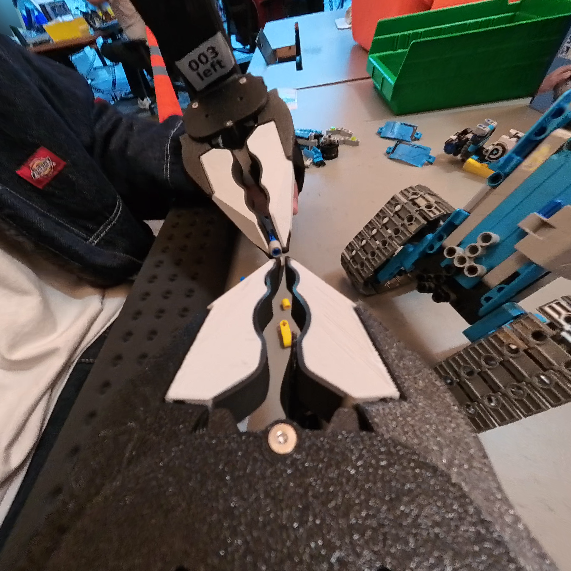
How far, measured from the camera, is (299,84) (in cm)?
62.3

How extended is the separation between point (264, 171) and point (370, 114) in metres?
0.431

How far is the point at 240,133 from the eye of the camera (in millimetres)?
191

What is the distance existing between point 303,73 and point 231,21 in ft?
8.756

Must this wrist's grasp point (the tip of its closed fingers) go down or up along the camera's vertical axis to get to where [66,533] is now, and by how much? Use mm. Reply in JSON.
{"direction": "down", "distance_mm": 59}

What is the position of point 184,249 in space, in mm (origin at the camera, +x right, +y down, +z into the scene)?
(-115, -41, 274)

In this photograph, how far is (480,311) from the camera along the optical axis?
13.8 cm

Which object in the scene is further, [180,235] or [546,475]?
[180,235]

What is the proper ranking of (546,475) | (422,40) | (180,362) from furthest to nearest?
(422,40) > (546,475) > (180,362)

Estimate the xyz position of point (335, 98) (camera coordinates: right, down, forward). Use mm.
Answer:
(112, -422, 540)

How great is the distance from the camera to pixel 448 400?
0.206 ft

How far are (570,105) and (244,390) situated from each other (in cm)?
18.9

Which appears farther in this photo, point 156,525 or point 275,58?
point 275,58

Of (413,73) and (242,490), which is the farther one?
(413,73)

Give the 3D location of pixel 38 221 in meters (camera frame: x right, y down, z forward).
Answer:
(-0.228, -0.059, 0.221)

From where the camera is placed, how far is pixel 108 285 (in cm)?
30.8

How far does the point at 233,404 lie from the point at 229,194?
145mm

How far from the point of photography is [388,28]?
1.608 feet

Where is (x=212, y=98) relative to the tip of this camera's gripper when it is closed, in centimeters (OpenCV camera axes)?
(-5.9, -13.7, 4.3)

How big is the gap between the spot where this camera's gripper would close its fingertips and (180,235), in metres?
0.189

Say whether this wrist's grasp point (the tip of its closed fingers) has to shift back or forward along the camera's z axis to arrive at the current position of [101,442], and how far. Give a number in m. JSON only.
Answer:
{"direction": "back", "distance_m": 0.098}

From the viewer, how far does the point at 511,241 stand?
0.127 meters

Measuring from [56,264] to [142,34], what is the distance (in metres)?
3.113

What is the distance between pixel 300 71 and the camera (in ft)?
2.268

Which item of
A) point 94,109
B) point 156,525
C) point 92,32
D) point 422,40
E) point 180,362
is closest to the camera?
point 156,525

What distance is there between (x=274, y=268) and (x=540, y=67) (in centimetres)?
60.9

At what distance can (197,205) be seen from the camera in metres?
0.321
